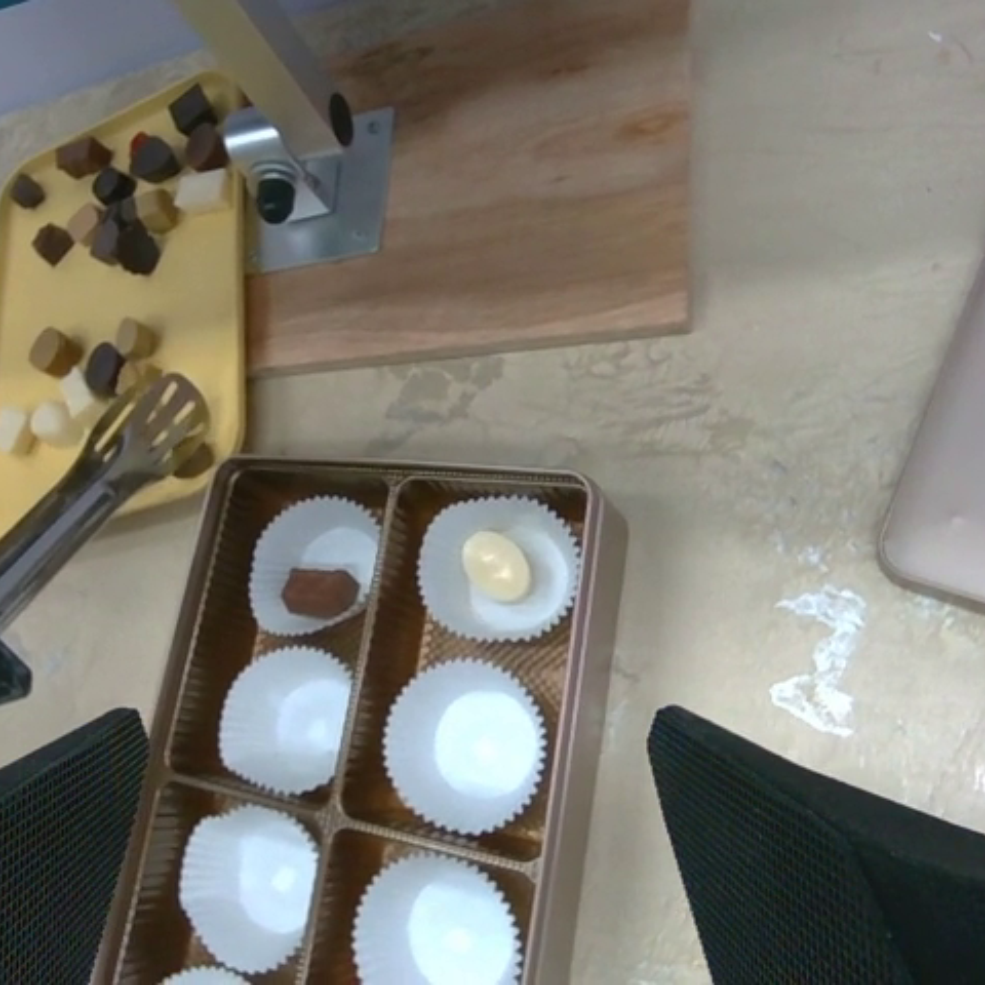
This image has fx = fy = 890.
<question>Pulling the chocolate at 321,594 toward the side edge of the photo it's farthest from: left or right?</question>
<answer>right</answer>
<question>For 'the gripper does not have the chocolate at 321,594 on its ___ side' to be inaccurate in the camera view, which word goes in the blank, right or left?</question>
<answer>left</answer>
